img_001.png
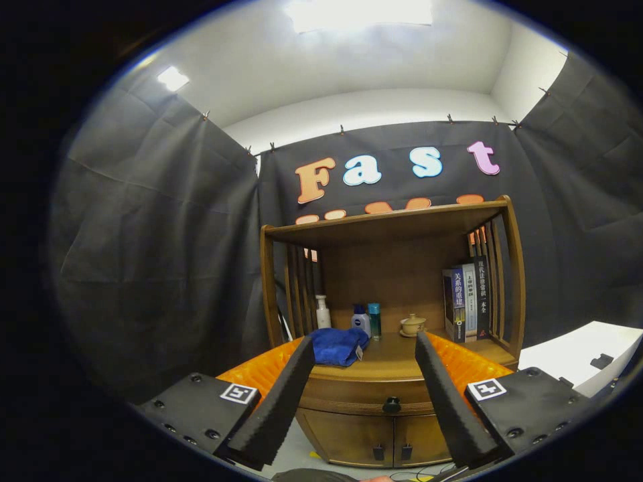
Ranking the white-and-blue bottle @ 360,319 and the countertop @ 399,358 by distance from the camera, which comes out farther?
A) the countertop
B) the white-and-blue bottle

B

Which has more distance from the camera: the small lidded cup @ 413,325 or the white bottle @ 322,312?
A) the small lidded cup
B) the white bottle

B

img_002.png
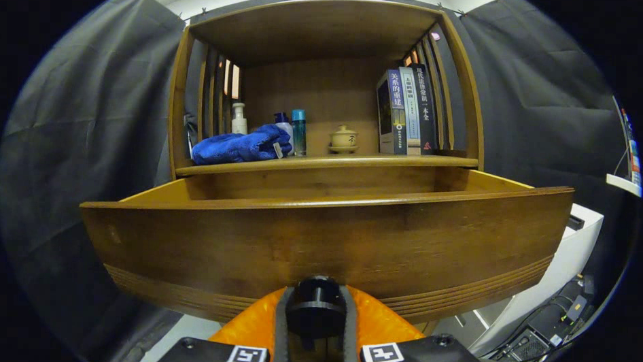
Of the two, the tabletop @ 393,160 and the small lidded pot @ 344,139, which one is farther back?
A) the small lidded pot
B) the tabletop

A

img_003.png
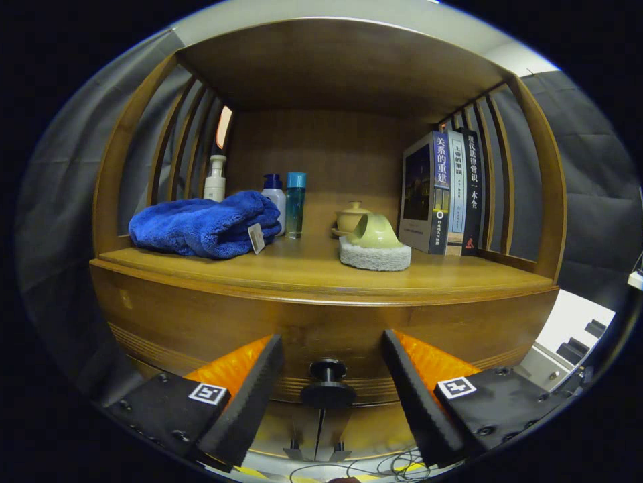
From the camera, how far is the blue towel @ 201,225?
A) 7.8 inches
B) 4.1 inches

A

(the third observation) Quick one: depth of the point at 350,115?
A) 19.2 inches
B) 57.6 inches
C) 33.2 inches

A

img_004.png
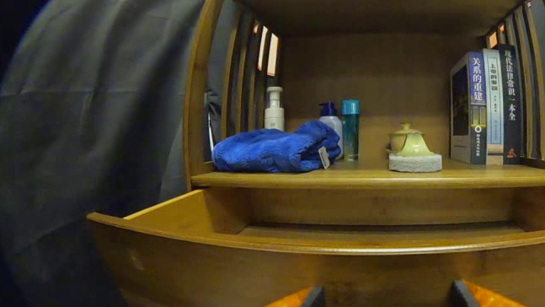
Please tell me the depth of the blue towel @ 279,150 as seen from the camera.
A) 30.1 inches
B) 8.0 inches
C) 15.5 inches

C

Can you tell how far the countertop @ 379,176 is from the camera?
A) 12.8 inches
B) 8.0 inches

A

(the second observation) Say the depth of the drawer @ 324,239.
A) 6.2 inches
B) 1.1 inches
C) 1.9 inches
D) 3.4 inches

A

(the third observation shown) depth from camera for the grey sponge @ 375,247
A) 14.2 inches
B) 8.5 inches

B

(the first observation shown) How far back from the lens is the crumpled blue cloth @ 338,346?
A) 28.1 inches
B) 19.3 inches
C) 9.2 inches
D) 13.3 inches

B

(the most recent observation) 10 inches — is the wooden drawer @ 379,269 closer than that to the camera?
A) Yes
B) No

A

